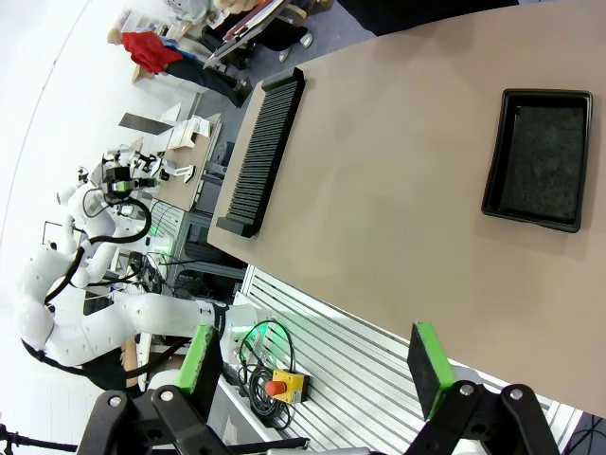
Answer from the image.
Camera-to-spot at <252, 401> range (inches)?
roughly 37.0 inches
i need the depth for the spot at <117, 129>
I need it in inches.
roughly 162.2 inches
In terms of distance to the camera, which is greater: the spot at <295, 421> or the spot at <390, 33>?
the spot at <295, 421>
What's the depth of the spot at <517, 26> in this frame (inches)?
roughly 16.2 inches
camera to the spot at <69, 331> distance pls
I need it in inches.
roughly 27.2 inches
